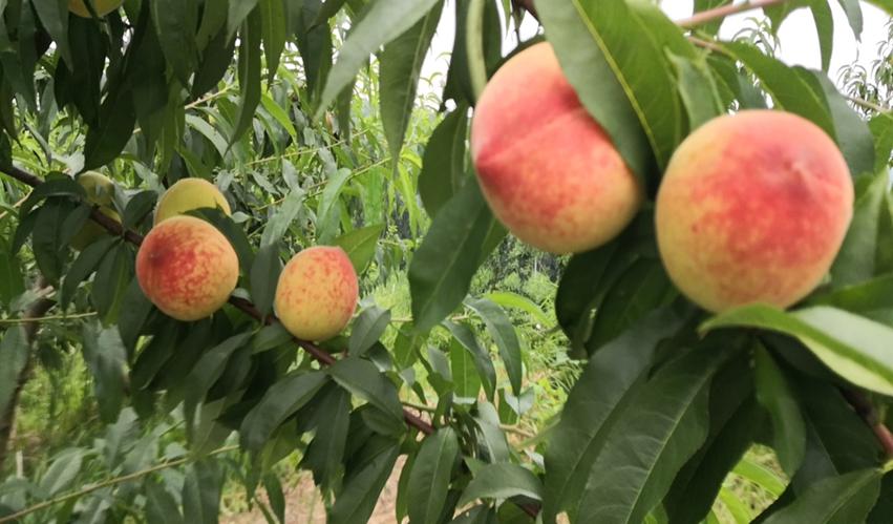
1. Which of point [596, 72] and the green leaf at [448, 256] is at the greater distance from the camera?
The green leaf at [448, 256] lies farther out.
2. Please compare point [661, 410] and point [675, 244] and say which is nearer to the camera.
Point [675, 244], I think.
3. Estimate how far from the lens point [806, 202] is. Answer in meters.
It's roughly 0.28 m from the lens.
